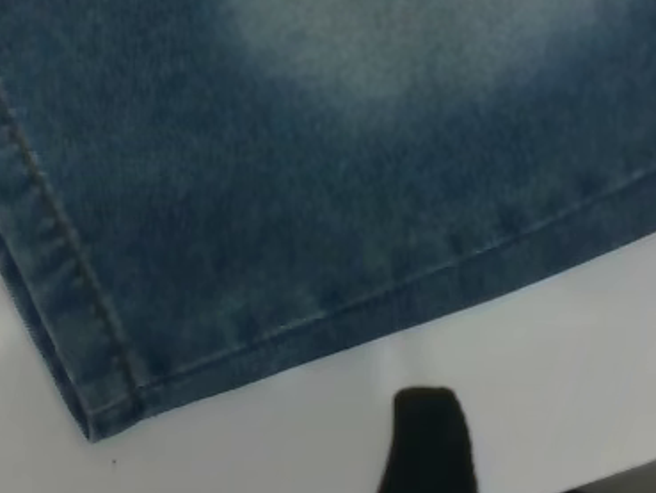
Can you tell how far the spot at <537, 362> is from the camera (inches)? 12.8 in
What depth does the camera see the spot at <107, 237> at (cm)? 30.3 cm
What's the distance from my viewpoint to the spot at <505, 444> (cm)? 32.4 cm
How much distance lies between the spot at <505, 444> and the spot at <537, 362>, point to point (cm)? 2.6 cm
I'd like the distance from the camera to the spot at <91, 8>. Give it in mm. 301 mm
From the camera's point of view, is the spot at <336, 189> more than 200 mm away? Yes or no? yes
